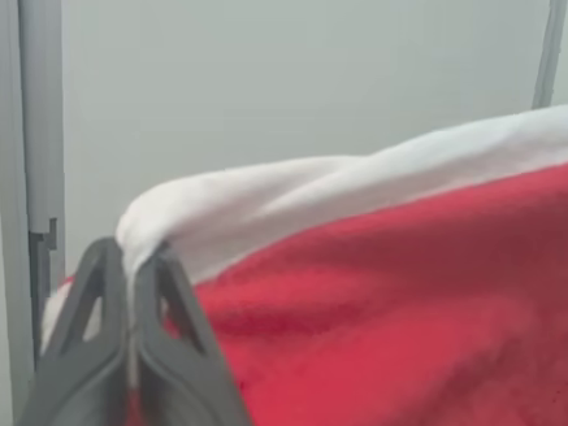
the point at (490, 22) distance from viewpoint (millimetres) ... 1110
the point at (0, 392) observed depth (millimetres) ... 630
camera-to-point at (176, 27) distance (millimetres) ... 681
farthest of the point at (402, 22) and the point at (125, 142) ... point at (402, 22)
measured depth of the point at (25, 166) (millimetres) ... 603
